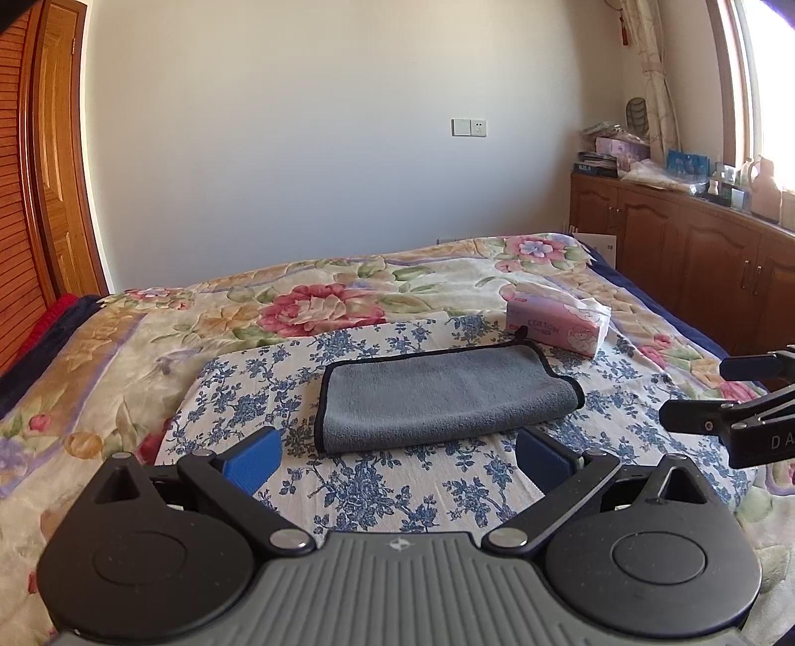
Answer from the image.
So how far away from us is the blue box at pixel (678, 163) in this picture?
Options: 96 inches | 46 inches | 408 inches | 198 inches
46 inches

